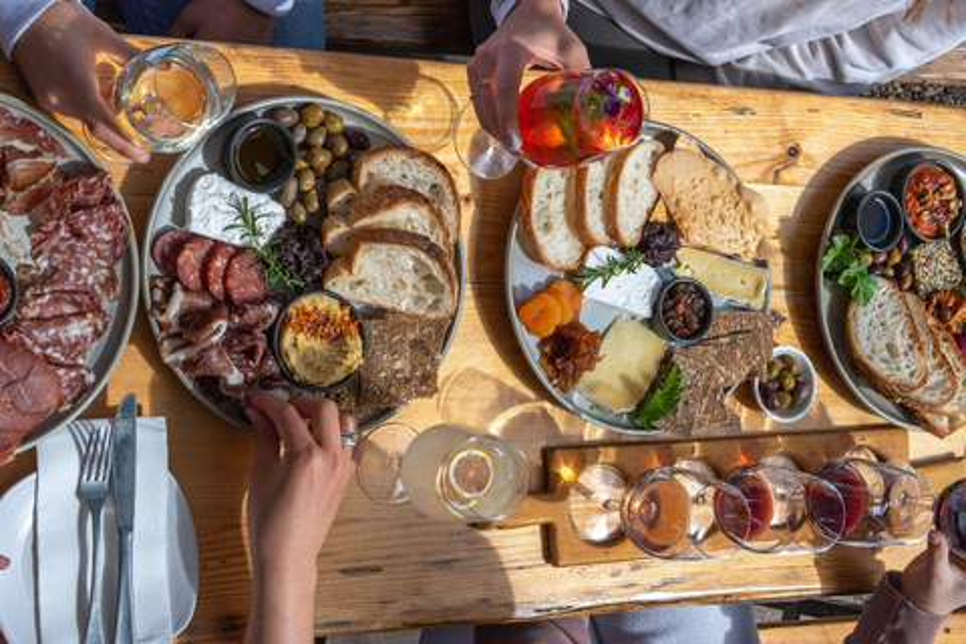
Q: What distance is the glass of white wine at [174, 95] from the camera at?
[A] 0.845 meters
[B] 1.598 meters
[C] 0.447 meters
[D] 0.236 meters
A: A
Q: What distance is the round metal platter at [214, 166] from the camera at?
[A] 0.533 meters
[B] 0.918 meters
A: B
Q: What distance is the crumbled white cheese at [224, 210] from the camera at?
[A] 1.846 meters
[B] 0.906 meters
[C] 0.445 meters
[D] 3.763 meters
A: B
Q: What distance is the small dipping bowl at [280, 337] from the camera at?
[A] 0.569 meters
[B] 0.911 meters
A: B
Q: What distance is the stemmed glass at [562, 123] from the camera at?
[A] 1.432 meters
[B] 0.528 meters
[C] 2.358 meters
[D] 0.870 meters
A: D
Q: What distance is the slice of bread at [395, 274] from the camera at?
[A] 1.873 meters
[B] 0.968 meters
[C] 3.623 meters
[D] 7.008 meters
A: B
